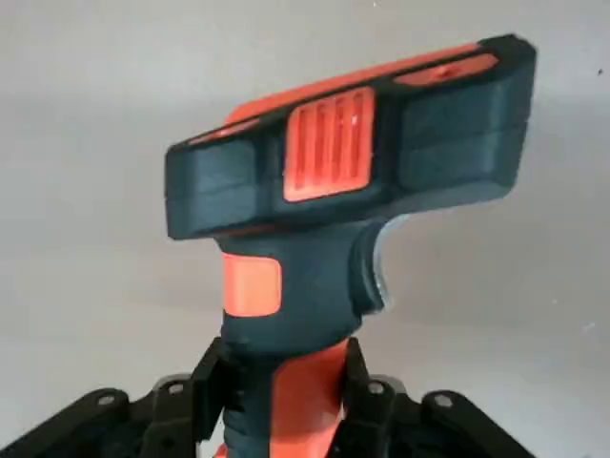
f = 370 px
Q1. what is distance of point x=458, y=218 to the camera
I need it in inches. Round it.
A1. Looks like 12 inches.

Q2. Could you check which is nearer to the camera, point x=477, y=268 or point x=377, y=77?
A2. Point x=377, y=77 is nearer.

Q3. Could you check which is nearer to the camera, point x=442, y=231 or point x=173, y=176?
A3. The nearer one is point x=173, y=176.

Q4. How far into the scene is point x=111, y=405, counting from the camera? I need it in inches. Round it.
A4. Looks like 4 inches.

Q5. Quick sanity check: point x=239, y=406 more than 2.1 inches out from the camera?
A5. yes

